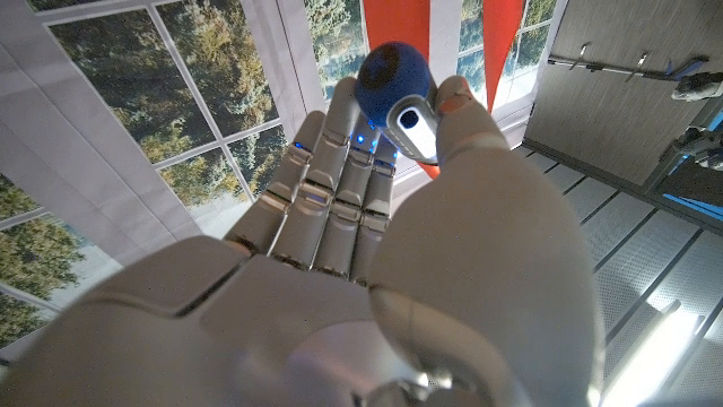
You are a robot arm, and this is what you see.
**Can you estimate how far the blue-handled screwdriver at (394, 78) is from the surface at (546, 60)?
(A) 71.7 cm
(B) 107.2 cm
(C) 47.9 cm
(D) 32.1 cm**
B

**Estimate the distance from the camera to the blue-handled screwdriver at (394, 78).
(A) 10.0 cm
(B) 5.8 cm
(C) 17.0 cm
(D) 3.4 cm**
A

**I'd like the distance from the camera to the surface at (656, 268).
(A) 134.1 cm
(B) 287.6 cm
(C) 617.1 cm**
A

